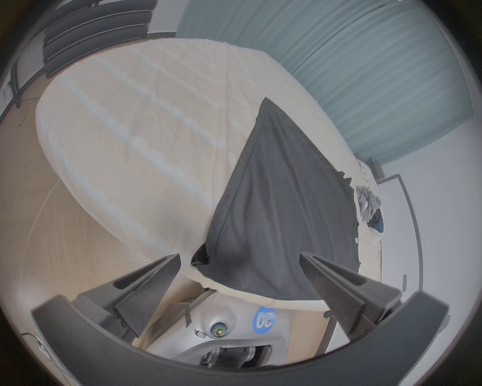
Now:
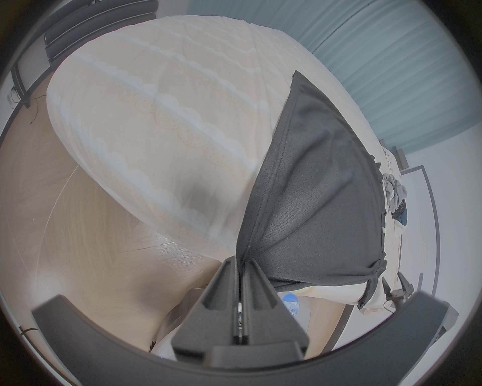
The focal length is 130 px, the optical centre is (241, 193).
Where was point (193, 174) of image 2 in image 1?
[157, 208]
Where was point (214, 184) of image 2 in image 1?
[174, 216]
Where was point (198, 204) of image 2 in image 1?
[162, 232]
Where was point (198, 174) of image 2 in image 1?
[161, 208]
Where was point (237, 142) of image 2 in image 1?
[195, 179]
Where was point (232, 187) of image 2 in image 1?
[188, 218]
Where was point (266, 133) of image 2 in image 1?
[222, 168]
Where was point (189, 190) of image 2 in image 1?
[154, 221]
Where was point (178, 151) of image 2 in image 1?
[145, 189]
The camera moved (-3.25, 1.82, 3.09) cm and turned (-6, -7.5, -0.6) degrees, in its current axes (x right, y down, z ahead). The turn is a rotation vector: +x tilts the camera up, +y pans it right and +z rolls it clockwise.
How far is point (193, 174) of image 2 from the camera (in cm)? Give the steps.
Same point in image 1: (157, 208)
Lens distortion: too large to triangulate
Estimated depth ≈ 10.7 cm
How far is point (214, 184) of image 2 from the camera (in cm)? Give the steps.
Same point in image 1: (174, 216)
Lens distortion: too large to triangulate
Estimated depth ≈ 11.3 cm
